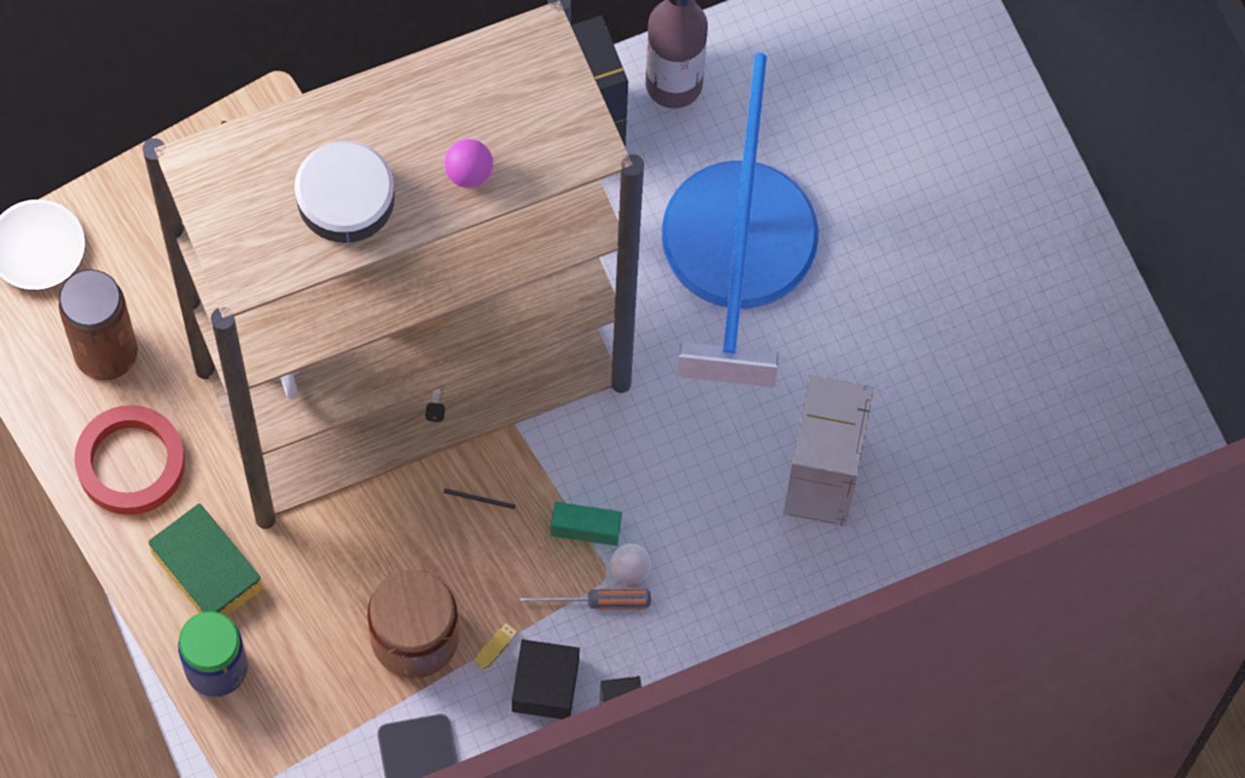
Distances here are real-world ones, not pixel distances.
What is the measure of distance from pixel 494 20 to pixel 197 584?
1027mm

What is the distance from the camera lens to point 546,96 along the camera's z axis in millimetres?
3527

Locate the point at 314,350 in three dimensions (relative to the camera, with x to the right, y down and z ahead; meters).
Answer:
(-0.279, -0.035, 3.640)

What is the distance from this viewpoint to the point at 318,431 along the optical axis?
149.99 inches

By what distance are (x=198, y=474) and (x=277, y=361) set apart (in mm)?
391

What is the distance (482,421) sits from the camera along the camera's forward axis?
401.2 centimetres

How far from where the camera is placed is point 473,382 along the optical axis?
4.026 metres

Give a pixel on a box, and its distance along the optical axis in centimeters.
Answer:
(545, 679), 388.7 centimeters

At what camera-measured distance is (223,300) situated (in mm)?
3457

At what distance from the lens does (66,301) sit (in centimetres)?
389.1

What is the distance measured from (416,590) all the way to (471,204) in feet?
1.681

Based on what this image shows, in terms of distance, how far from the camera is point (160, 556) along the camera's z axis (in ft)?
12.885

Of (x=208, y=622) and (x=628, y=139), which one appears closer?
(x=208, y=622)

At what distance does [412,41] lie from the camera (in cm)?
464.9

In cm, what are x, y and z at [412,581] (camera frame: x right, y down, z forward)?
(-20.1, 18.5, 385.9)

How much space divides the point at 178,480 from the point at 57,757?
93.5 centimetres

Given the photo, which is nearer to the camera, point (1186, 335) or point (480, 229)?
point (480, 229)

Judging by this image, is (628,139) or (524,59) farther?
(628,139)
